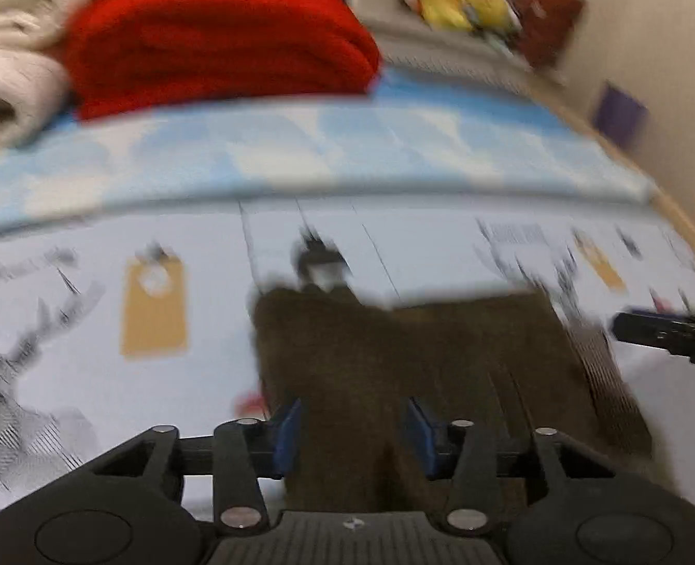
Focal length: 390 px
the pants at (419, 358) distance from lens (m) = 0.252
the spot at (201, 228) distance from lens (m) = 0.406
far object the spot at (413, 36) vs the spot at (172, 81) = spot at (413, 36)
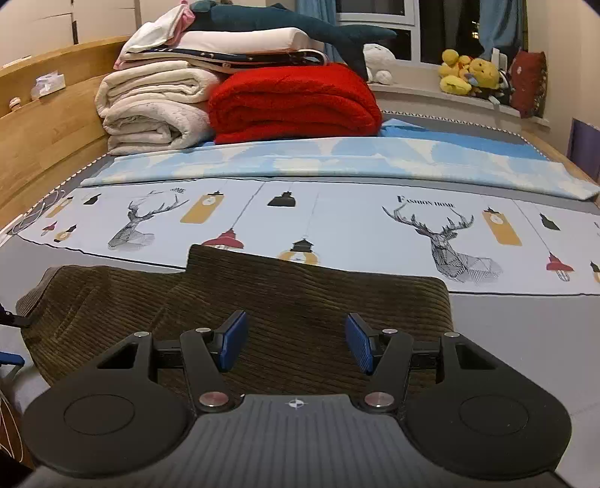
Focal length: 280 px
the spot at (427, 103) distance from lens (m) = 1.130
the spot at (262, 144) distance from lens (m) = 0.881
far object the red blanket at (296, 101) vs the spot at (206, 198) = red blanket at (296, 101)
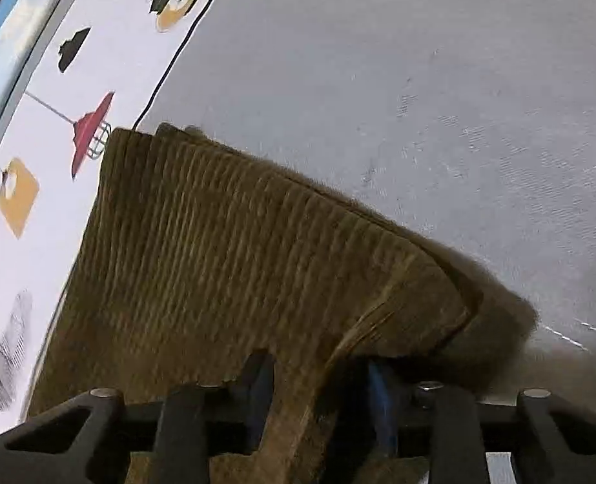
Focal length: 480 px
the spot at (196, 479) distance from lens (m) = 0.063
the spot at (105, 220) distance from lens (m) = 0.225
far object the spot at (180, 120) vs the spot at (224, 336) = spot at (180, 120)
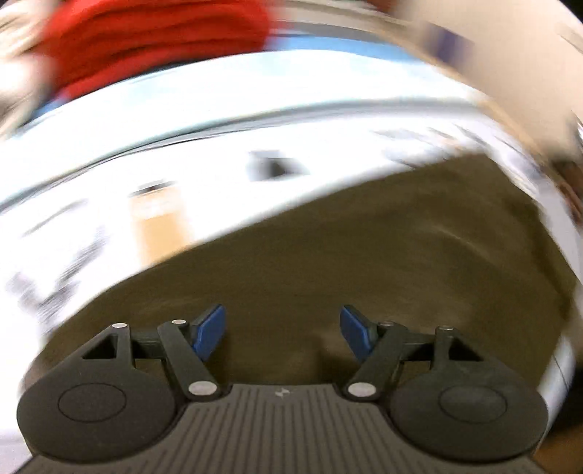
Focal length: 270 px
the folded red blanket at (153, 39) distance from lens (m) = 0.426
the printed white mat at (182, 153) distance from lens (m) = 0.339
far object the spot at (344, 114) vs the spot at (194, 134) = spot at (344, 114)
